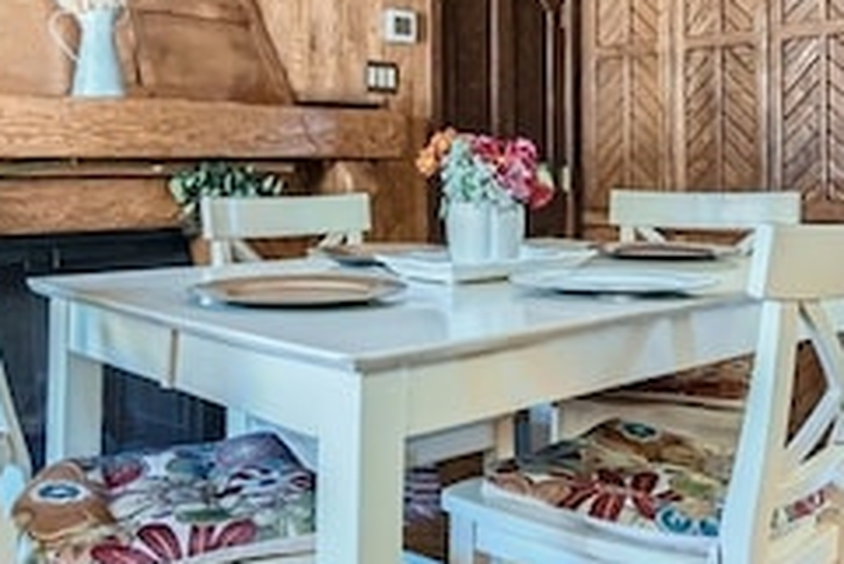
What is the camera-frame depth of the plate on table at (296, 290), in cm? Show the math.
Opposite edges: (195, 290), (399, 290)
Real size parallel to the image plane ≈ 35.6 cm
Size in pixels = 399 - 195 = 204 px
Focal length ≈ 1020 px
Distance from the camera = focal length * real size / size in pixels = 1020 * 35.6 / 204 = 178.0 cm
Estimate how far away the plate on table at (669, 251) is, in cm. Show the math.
Opposite edges: (600, 250), (736, 254)
Real size parallel to the image plane ≈ 30.1 cm
Size in pixels = sqrt((736 - 600)^2 + (254 - 250)^2) = 136 px
Distance from the camera = focal length * real size / size in pixels = 1020 * 30.1 / 136 = 225.8 cm
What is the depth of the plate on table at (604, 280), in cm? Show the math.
Opposite edges: (515, 278), (715, 282)
Real size parallel to the image plane ≈ 35.6 cm
Size in pixels = sqrt((715 - 515)^2 + (282 - 278)^2) = 200 px
Distance from the camera = focal length * real size / size in pixels = 1020 * 35.6 / 200 = 181.6 cm
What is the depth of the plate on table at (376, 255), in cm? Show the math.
Opposite edges: (309, 252), (423, 252)
Real size parallel to the image plane ≈ 25.1 cm
Size in pixels = 423 - 309 = 114 px
Distance from the camera = focal length * real size / size in pixels = 1020 * 25.1 / 114 = 224.6 cm
